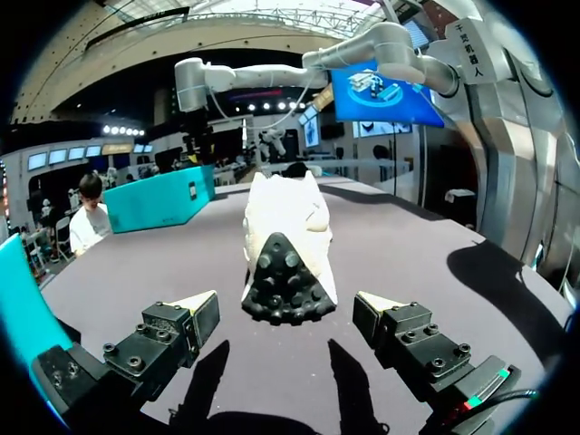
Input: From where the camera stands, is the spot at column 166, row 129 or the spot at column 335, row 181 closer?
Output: the spot at column 335, row 181
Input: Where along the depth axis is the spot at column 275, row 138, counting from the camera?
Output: ~10.6 feet
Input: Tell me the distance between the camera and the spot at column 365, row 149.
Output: ~13.9 feet
